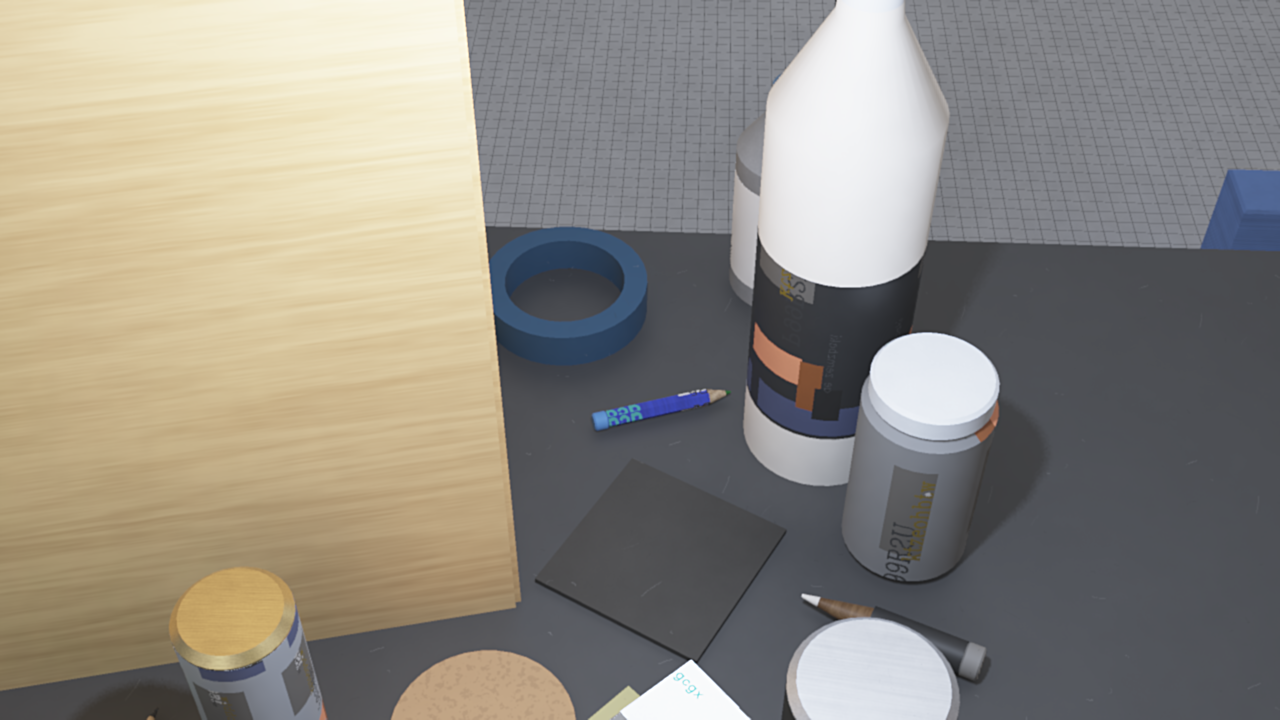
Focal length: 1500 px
Of the pencil seen at column 655, row 408 and pixel column 288, row 562, the one sitting further away is the pencil seen at column 655, row 408.
The distance between the lens and pixel column 947, row 176 is 99.6 inches.
The distance of the tile seen at column 662, row 559 from the pencil seen at column 655, row 408 is about 4.2 inches.
The camera depth at the tile seen at column 662, row 559 is 32.2 inches.
Comparing the jar seen at column 919, row 455 and pixel column 1240, row 45, the more distant object is pixel column 1240, row 45.
The distance separating pixel column 947, row 176 and the jar seen at column 919, row 455 is roughly 73.6 inches.
In the comparison between pixel column 743, row 345 and pixel column 659, row 222, the closer to the camera is pixel column 743, row 345.
